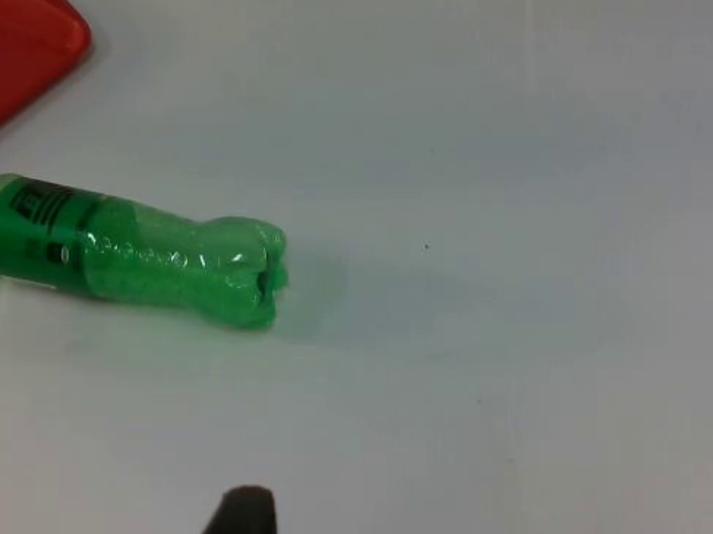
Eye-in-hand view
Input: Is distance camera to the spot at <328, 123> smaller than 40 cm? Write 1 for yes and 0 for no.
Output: 0
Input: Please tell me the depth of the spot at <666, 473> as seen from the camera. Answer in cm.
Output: About 42.9 cm from the camera.
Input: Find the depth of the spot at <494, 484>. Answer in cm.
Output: I'd estimate 42.4 cm.
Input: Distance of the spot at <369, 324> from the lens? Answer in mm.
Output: About 491 mm from the camera.
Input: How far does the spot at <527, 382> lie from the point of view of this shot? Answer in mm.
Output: Around 465 mm.
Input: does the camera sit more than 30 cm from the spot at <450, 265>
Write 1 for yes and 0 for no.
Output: 1
